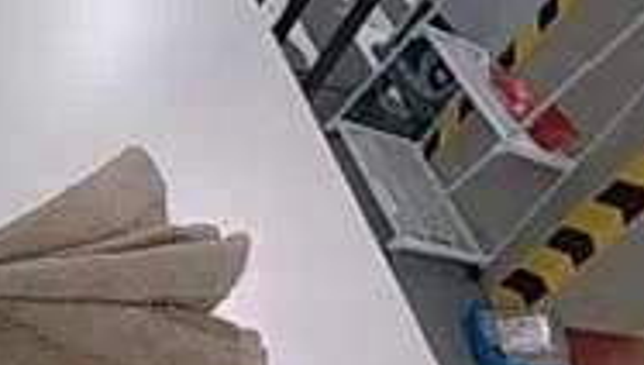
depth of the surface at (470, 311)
approx. 222.3 centimetres
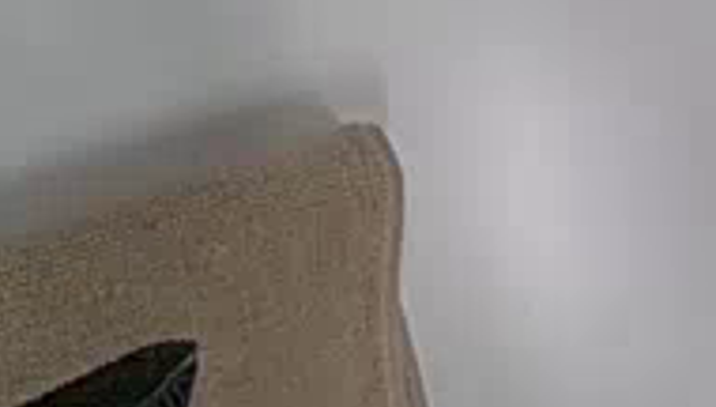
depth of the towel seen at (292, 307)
approx. 33.6 centimetres
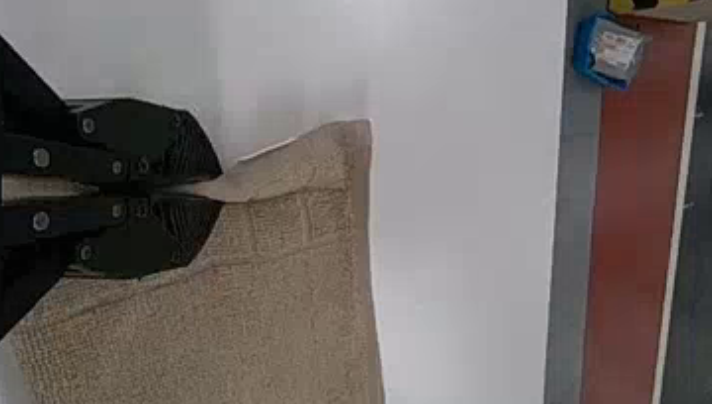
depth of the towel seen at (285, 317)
approx. 22.3 centimetres
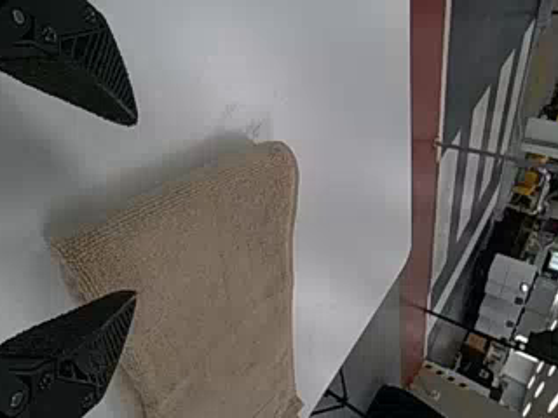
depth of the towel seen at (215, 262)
approx. 28.9 centimetres
